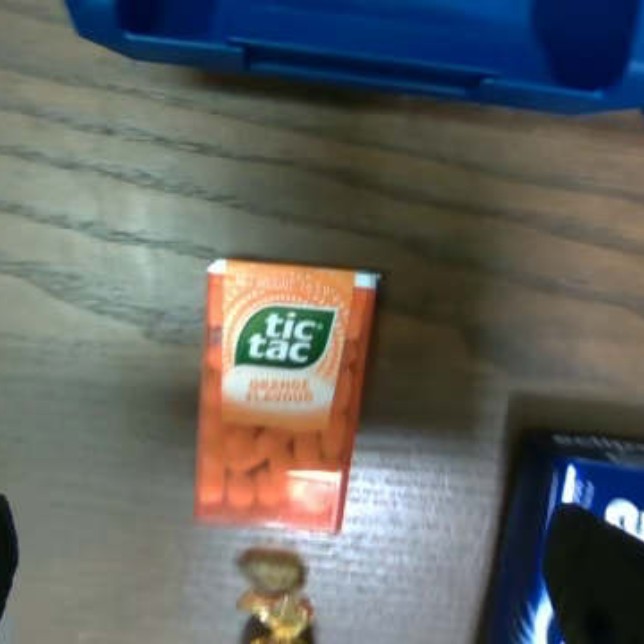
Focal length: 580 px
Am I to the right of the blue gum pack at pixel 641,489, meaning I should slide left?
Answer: no
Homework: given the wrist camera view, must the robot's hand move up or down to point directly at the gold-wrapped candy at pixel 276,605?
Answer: down
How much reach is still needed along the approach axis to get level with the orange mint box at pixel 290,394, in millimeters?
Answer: 44mm
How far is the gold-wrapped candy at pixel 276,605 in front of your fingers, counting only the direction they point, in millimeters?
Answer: 31mm
